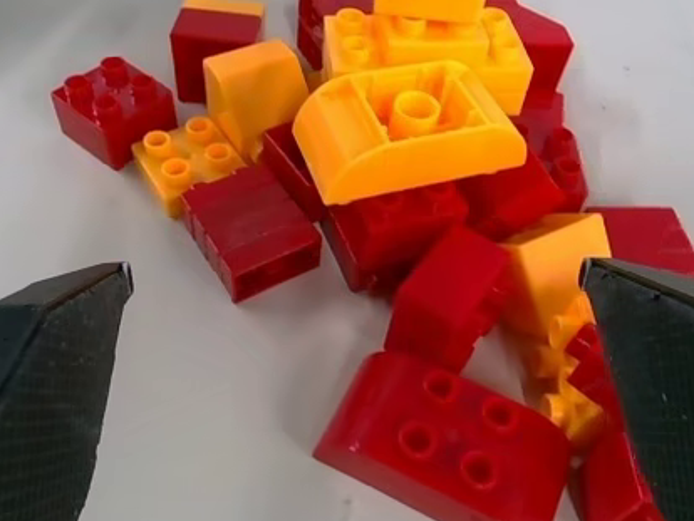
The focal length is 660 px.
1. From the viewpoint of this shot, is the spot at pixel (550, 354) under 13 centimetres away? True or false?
false
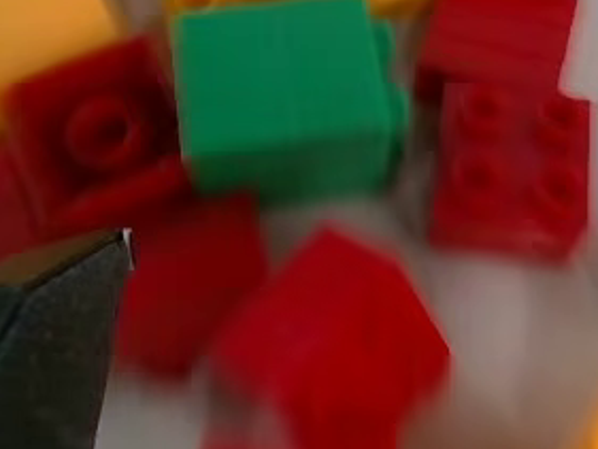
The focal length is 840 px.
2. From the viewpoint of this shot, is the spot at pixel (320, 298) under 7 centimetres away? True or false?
false
